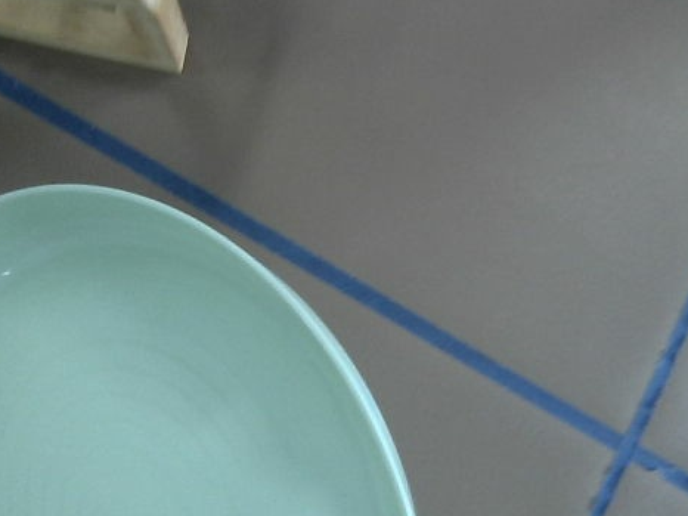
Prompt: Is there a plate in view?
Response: yes

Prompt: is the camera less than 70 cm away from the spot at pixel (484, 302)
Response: yes

